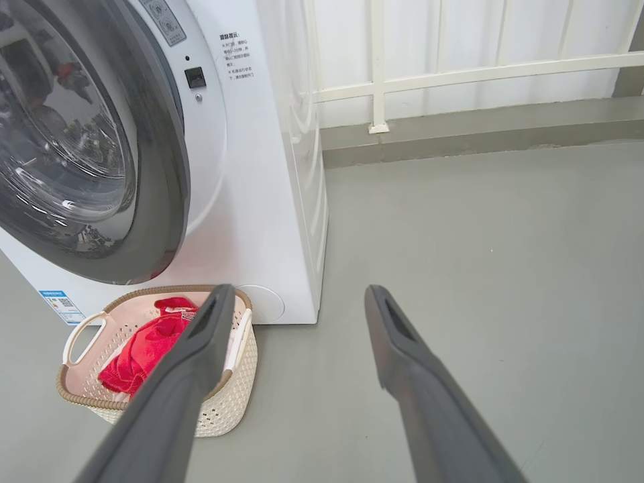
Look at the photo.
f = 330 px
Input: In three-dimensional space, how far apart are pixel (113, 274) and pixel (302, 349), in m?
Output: ~0.357 m
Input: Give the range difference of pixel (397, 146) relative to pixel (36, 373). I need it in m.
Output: ~0.613 m
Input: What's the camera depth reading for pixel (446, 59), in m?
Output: ~1.252 m
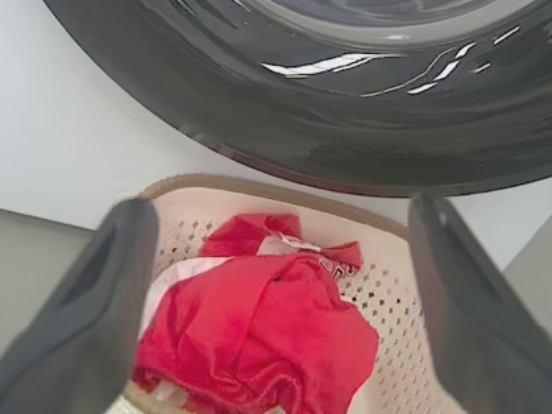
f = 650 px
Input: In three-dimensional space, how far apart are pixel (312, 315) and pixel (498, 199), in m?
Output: ~0.197 m
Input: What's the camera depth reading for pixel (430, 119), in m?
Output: ~0.473 m
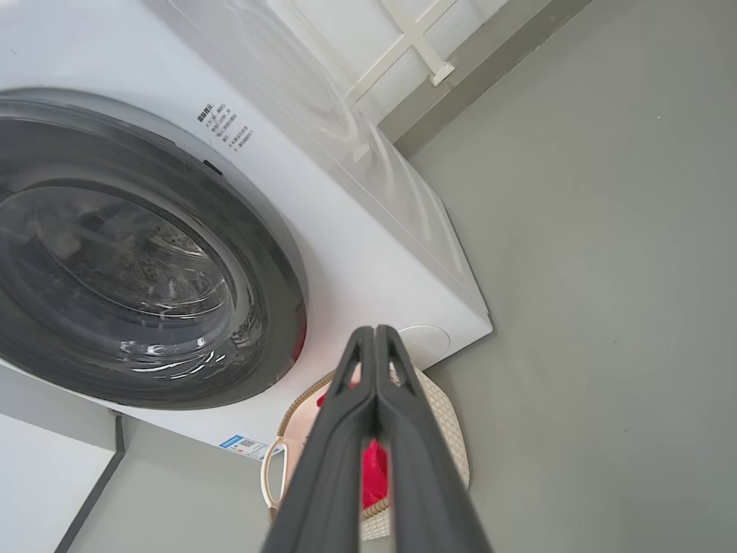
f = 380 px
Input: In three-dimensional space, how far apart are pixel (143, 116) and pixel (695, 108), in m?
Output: ~0.746 m
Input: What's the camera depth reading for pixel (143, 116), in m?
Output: ~0.366 m
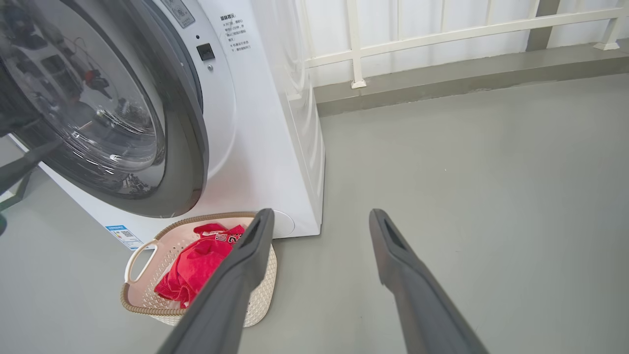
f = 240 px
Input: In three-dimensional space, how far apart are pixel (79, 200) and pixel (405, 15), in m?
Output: ~1.407 m
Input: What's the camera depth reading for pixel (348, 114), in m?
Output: ~1.216 m
